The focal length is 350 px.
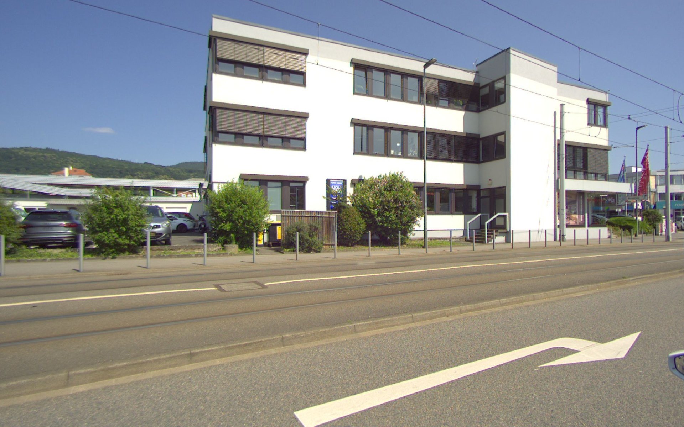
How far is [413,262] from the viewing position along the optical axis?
10570 mm

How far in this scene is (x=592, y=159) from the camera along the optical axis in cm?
2813

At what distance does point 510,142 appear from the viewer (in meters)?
22.4

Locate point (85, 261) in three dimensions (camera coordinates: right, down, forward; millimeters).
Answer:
(-7469, 1247, 10099)

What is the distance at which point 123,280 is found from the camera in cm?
748

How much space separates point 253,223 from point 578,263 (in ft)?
37.8

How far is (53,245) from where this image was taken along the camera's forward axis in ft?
42.5

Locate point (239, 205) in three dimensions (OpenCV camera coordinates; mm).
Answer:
(-4364, -437, 14644)

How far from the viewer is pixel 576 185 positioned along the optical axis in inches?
1013

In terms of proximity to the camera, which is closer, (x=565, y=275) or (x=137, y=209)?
(x=565, y=275)

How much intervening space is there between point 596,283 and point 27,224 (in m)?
16.5

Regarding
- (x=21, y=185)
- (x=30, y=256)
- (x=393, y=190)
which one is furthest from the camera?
(x=21, y=185)

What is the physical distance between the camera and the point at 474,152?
24.9 metres

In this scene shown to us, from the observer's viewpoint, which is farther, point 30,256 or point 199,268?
point 30,256

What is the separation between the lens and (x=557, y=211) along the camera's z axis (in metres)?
24.4

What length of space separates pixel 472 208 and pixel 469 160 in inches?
129

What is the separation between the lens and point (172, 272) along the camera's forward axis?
8.58 meters

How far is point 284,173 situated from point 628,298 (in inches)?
612

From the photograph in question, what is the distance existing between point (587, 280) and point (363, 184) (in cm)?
1189

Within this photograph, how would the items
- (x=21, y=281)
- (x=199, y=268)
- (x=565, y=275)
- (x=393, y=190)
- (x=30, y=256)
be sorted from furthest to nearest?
1. (x=393, y=190)
2. (x=30, y=256)
3. (x=199, y=268)
4. (x=565, y=275)
5. (x=21, y=281)

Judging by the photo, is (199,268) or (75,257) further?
(75,257)

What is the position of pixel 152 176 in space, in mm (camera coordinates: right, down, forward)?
(-36895, -7317, 67264)

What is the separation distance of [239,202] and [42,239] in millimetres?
6530
